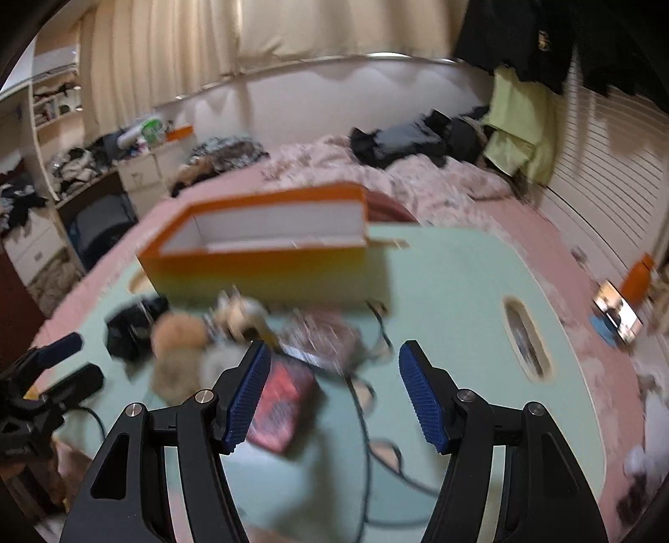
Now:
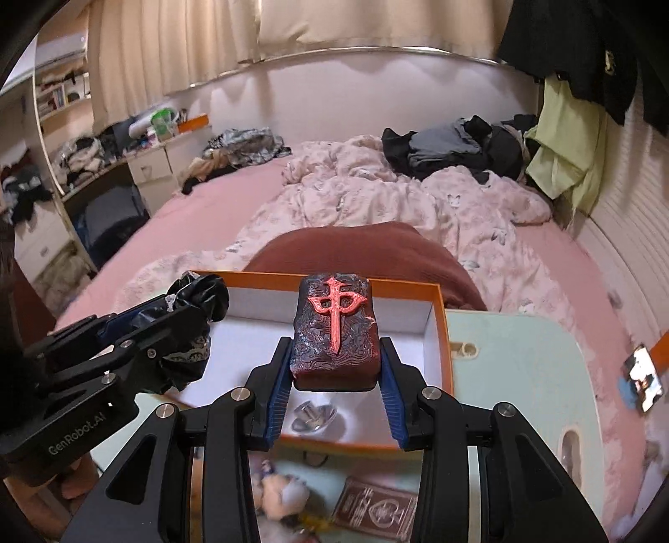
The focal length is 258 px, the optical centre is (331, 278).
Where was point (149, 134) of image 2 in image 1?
[140, 142]
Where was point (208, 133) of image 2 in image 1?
[193, 142]
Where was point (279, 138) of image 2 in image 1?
[258, 144]
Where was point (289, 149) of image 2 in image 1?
[267, 154]
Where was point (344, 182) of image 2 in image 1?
[315, 172]
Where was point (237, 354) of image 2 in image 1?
hidden
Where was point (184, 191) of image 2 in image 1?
[172, 195]
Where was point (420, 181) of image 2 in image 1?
[383, 169]
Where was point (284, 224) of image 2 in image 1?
hidden
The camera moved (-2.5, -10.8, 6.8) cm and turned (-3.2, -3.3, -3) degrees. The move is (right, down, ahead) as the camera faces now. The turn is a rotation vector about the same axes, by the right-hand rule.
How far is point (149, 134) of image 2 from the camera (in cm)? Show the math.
Same point in image 1: (140, 142)
Lens distortion: too large to triangulate
Depth ~ 90.2 cm
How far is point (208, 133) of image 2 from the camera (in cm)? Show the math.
Same point in image 1: (193, 142)
Lens distortion: too large to triangulate
Depth ~ 101.0 cm
